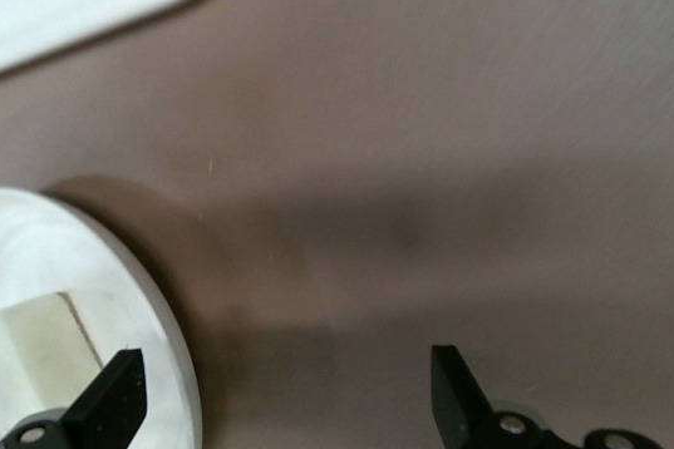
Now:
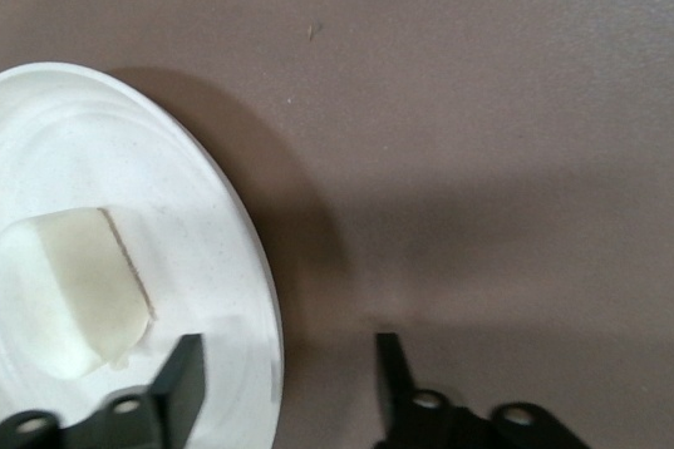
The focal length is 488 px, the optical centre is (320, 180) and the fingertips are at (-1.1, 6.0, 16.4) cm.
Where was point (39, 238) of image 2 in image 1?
[8, 328]
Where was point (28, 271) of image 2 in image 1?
out of view
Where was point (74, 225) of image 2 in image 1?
[38, 312]
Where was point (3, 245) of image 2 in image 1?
out of view
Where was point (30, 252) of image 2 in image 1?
[1, 340]
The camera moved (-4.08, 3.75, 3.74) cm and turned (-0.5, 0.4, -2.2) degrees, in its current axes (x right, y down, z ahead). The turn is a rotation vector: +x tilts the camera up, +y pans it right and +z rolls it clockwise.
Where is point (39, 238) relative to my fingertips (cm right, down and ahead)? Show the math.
Same point in image 1: (8, 328)
Lens distortion: small
Corrected for the turn = (8, 328) rotated by (0.5, -0.4, 2.2) degrees = (-1, 312)
Parallax in y = 312 - 238 = 74 px
Pixels from centre = 312 - 180 = 132 px
Depth = (focal length · move down - pixels from centre · move ahead) / parallax = (488 · 3.75 - 132 · 3.74) / 74 = (1830 - 493.68) / 74 = 1336.32 / 74 = 18.1 cm
Right of the camera = (x - centre x) · depth / focal length = (39 - 320) · 18.1 / 488 = -10.4 cm
Down from the camera = (y - centre y) · depth / focal length = (238 - 180) · 18.1 / 488 = 2.2 cm
From the fingertips = (right, down, depth) - fingertips = (-10.4, 2.2, 18.1) - (-1.1, 6.0, 16.4) = (-9.3, -3.8, 1.7) cm
If I closed now, would that point be between the fingertips? no
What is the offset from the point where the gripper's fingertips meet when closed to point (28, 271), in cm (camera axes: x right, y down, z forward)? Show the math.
Same point in image 1: out of view, so can't triangulate
Depth by eye ≈ 17.9 cm
Right of the camera ≈ -10.9 cm
Down from the camera ≈ 3.4 cm
From the fingertips = (right, down, depth) - fingertips = (-10.9, 3.4, 17.9) - (-1.1, 6.0, 16.4) = (-9.8, -2.6, 1.5) cm
If I closed now, would that point be between the fingertips? no
